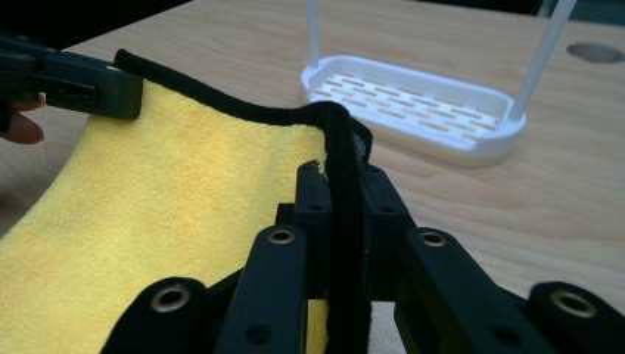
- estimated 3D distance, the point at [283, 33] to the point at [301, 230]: 15.3 in
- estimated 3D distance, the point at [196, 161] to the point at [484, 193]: 6.6 in
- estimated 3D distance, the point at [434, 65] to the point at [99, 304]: 12.9 in
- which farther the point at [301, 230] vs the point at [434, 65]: the point at [434, 65]
